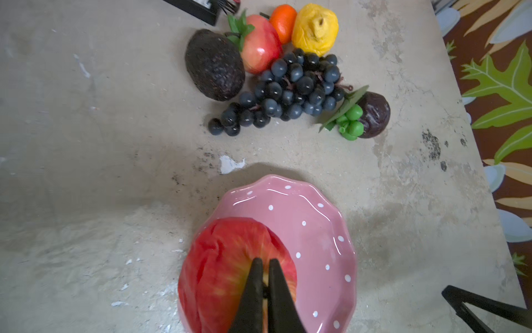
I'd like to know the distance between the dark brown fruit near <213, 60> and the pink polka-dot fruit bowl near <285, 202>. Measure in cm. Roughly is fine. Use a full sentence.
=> The pink polka-dot fruit bowl near <285, 202> lies at a distance from the dark brown fruit near <213, 60> of about 16 centimetres.
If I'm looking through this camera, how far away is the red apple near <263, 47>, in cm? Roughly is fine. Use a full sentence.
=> In camera coordinates, the red apple near <263, 47> has a depth of 21 centimetres.
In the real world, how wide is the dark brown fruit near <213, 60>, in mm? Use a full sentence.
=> The dark brown fruit near <213, 60> measures 54 millimetres across.
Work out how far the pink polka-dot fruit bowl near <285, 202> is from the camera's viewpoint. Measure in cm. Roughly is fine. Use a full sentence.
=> From the viewpoint of this photo, the pink polka-dot fruit bowl near <285, 202> is 23 centimetres away.
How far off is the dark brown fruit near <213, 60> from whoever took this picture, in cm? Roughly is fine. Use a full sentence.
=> Seen from the camera, the dark brown fruit near <213, 60> lies at a depth of 18 centimetres.
